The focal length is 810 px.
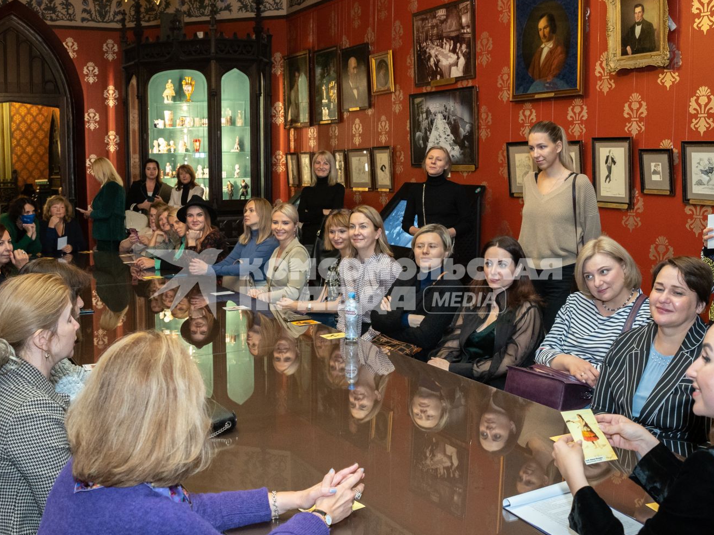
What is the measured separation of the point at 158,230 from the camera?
7.33 meters

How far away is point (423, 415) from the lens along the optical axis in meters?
2.62

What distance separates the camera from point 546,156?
486 centimetres

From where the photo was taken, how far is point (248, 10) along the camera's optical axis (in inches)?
393

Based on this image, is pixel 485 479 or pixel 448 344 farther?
pixel 448 344

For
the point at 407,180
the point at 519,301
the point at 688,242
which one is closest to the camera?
the point at 519,301

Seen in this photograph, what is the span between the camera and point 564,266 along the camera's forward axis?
4872mm

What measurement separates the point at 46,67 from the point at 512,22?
6.82 metres

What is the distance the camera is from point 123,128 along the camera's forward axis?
10.5 meters

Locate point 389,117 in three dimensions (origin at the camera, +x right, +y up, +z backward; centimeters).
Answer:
(31, 145, -788)

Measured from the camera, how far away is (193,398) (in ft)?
5.15

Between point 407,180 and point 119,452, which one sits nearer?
point 119,452

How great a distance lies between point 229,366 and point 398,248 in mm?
3581

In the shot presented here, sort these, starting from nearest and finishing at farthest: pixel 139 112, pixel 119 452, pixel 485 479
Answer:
pixel 119 452, pixel 485 479, pixel 139 112

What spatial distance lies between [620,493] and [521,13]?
479 cm

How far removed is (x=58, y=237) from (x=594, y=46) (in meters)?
4.95

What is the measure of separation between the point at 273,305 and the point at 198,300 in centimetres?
54

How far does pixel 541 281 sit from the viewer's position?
16.0ft

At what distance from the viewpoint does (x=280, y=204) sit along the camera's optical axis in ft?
18.8

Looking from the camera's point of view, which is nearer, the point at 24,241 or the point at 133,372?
the point at 133,372

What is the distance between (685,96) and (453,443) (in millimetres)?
3378

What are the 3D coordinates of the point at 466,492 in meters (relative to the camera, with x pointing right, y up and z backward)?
(0.27, -0.56, -2.00)

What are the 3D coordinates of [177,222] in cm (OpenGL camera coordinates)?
(-153, 38, -687)
